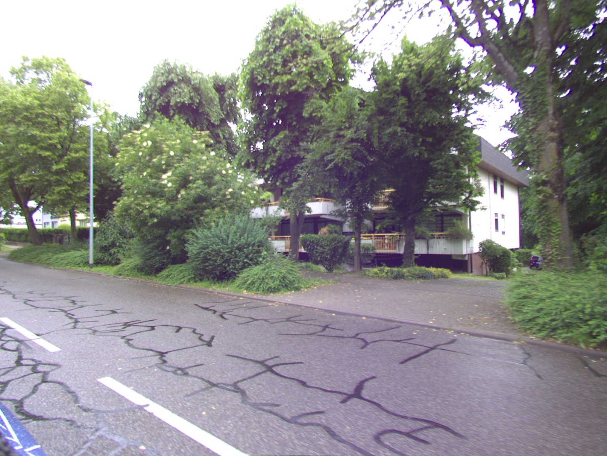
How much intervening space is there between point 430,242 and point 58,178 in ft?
67.0

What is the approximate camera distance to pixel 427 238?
73.7 ft

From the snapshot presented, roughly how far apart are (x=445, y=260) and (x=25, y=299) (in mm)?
22683

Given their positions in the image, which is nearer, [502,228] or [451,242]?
[451,242]

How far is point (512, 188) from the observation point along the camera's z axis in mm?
33523

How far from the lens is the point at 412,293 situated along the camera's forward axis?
10223 mm

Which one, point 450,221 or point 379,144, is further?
point 450,221

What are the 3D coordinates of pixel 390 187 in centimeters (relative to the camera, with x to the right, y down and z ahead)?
(379, -171, 1633)

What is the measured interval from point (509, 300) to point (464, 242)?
555 inches

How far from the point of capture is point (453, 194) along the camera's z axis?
49.5ft

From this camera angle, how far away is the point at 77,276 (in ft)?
49.3

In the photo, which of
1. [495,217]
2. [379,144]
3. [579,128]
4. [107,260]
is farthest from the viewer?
[495,217]

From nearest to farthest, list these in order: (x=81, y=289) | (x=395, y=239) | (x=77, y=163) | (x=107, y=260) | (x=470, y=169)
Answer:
(x=81, y=289) < (x=470, y=169) < (x=107, y=260) < (x=77, y=163) < (x=395, y=239)

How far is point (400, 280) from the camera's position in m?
13.0

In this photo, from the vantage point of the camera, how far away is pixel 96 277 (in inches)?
575

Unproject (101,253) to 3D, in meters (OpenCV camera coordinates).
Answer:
(-9.86, 1.19, 18.52)

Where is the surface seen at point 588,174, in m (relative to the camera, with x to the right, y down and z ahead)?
(7.11, -1.29, 9.44)

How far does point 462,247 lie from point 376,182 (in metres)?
9.90

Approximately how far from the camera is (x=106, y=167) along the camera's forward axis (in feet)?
72.8

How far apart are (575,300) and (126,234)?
18271 millimetres

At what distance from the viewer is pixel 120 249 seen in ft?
60.3

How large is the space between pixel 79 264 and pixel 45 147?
5.93 m
